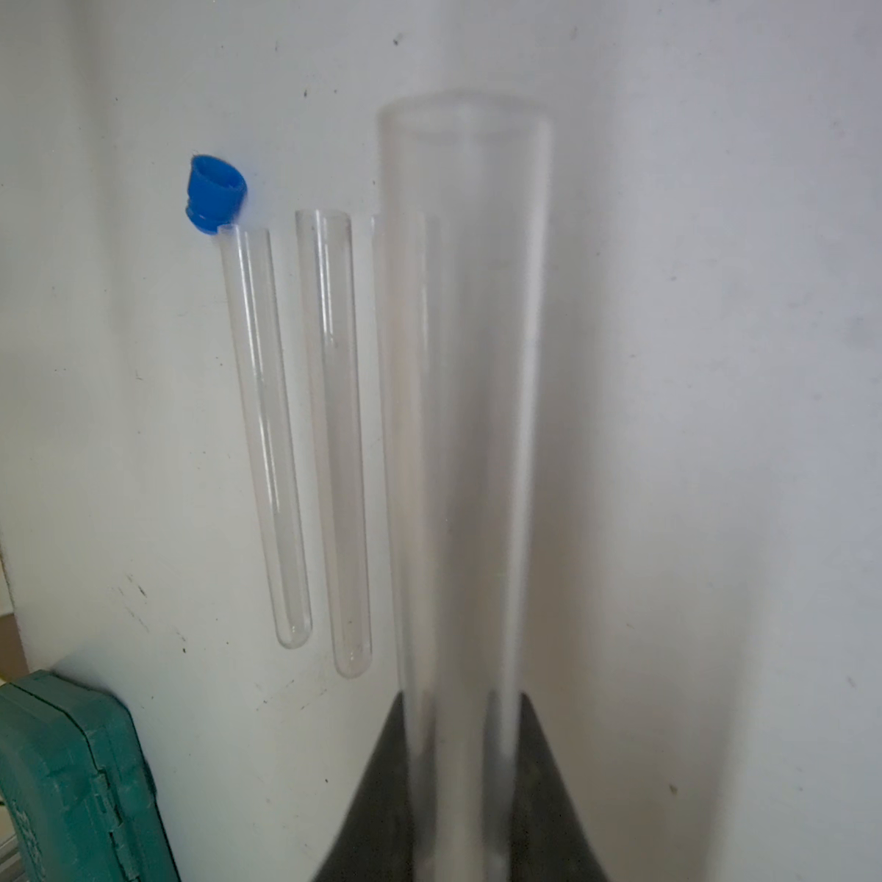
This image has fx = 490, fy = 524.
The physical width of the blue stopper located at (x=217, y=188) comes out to 1.8 centimeters.
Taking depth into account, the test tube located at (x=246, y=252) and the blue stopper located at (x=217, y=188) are 2.0 centimeters apart.
